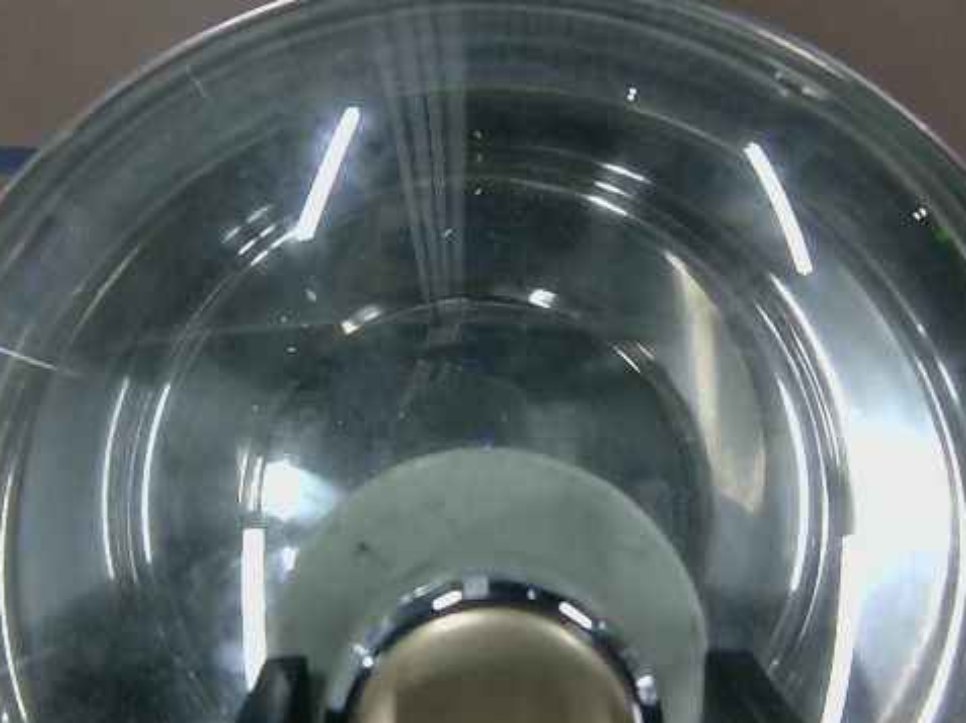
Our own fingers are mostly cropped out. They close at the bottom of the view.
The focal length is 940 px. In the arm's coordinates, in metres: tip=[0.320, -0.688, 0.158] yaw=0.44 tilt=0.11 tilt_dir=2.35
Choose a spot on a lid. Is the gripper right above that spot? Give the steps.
Lid: pixel (576, 235)
Where the gripper would land: (505, 702)
Offset right in the image ≈ 0.021 m
Offset up in the image ≈ 0.089 m
Image right, in the arm's axes = (cos(yaw), sin(yaw)) = (cos(0.44), sin(0.44)) = (0.905, 0.426)
Image up, in the arm's axes = (-sin(yaw), cos(yaw)) = (-0.426, 0.905)
Move = offset right × image right + offset up × image up = 0.021 × (0.905, 0.426) + 0.089 × (-0.426, 0.905) = (-0.019, 0.089) m
New position = tip + move = (0.320, -0.688) + (-0.019, 0.089) = (0.301, -0.599) m
Distance to move = √((-0.019)² + 0.089²) = 0.091 m
Lined up (within 0.02 m)? 0.091 ≥ 0.02, so no
